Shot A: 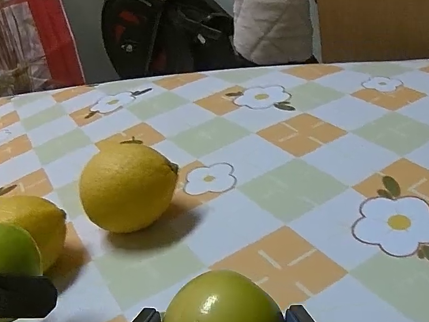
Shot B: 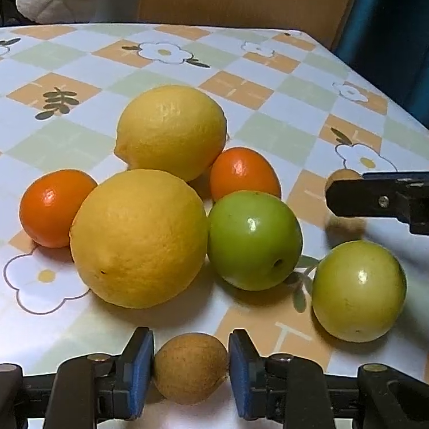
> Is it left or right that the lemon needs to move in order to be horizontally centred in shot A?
Right.
